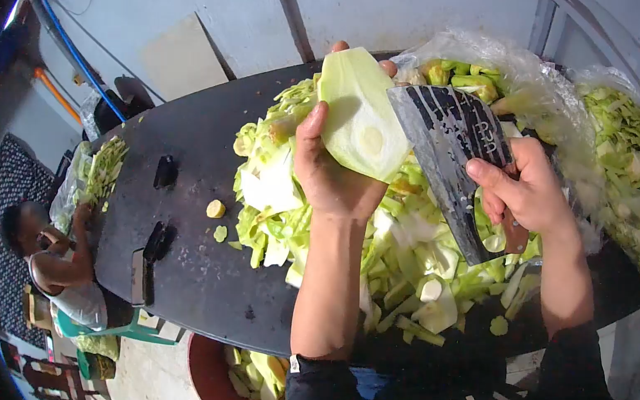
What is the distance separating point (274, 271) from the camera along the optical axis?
17.65 inches

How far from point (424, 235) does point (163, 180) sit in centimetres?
69.5

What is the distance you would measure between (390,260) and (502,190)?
226 millimetres

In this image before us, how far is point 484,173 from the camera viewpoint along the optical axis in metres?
0.181

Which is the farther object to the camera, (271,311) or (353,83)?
(271,311)

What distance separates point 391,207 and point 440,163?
6.52 inches

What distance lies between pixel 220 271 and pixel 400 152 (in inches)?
17.23

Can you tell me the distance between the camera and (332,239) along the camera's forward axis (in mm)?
247

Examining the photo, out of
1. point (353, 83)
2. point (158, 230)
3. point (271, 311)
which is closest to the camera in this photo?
point (353, 83)

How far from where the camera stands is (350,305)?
28.4cm

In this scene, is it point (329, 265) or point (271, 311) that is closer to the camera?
point (329, 265)

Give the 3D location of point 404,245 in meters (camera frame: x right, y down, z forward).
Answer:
(0.126, 0.069, 0.367)

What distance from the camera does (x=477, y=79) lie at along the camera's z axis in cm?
43.0

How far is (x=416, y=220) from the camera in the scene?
0.357 m

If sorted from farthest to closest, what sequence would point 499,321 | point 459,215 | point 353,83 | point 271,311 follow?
point 271,311 → point 499,321 → point 459,215 → point 353,83

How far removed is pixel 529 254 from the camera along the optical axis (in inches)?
11.95

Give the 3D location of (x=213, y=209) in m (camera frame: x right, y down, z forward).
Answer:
(-0.239, 0.023, 0.532)

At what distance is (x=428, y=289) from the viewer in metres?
0.346

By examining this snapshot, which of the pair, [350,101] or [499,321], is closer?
[350,101]

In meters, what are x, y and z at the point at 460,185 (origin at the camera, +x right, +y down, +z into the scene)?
(0.130, -0.013, 0.211)

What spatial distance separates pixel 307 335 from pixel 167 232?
1.584ft

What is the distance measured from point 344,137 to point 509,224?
0.187 m

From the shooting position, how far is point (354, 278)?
0.278 metres
